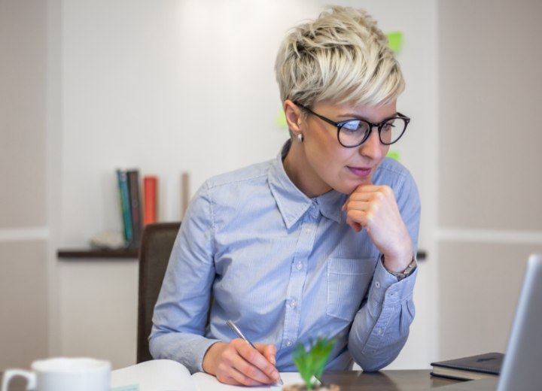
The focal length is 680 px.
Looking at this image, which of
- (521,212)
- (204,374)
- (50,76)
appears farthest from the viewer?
(50,76)

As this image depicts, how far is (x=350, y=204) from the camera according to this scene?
1386 millimetres

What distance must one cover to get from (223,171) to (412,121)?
0.92m

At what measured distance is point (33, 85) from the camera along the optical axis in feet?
10.3

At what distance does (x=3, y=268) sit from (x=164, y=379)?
2.16 metres

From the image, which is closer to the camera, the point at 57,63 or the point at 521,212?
the point at 521,212

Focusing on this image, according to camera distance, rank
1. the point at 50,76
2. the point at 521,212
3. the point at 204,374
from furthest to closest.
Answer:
the point at 50,76 > the point at 521,212 > the point at 204,374

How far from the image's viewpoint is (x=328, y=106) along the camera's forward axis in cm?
140

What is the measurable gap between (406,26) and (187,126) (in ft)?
3.72

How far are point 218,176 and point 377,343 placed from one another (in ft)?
1.80

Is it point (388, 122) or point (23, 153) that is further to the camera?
point (23, 153)

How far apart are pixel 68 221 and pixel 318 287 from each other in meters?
2.02

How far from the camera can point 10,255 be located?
301cm

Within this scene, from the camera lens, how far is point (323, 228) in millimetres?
1514

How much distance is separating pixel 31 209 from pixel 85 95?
0.59 m

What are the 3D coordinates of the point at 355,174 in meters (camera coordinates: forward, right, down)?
(1.41, 0.18, -0.04)

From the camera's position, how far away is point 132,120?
3242mm

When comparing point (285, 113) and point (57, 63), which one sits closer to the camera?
point (285, 113)

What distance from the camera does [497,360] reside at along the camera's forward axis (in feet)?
4.22

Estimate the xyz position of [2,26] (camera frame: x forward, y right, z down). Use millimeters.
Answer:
(3006, -1186, -747)

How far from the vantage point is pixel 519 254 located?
2.68 metres

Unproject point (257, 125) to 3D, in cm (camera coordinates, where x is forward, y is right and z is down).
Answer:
(324, -7, -33)

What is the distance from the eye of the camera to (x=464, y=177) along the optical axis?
301 cm
